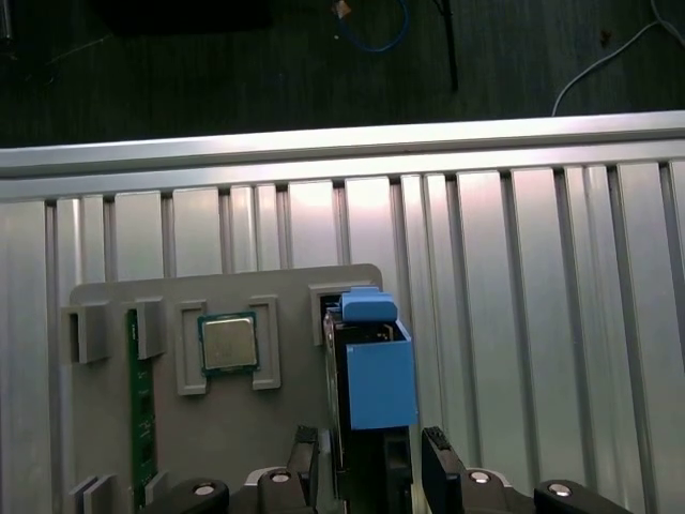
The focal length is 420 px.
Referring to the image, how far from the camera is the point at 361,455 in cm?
13.1

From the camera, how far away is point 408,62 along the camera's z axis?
1.153m

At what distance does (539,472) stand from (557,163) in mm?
214

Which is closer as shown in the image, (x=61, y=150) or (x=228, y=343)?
(x=228, y=343)

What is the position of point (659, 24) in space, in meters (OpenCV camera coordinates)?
(0.910, -0.682, 1.204)

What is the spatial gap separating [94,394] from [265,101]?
1.001m

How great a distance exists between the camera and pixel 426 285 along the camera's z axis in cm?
29.1

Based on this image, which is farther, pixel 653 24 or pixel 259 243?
pixel 653 24

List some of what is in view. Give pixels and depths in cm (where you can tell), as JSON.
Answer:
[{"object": "blue cable", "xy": [376, 50]}, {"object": "dark floor", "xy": [214, 64], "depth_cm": 112.8}, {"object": "green memory stick", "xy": [135, 408], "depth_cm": 24.7}, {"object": "disk", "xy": [370, 368], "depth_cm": 12.8}, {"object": "processor chip", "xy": [229, 343], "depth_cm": 26.2}]

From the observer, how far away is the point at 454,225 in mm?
297

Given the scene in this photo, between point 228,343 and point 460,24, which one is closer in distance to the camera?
point 228,343

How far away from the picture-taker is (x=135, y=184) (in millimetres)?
286

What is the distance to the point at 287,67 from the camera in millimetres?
1136

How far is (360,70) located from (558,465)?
1.088 m

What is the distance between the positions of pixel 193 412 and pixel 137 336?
6.1cm

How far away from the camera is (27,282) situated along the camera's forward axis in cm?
27.8

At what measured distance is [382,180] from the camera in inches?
11.59

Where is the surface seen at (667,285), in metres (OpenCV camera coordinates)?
(0.230, 0.017, 0.296)
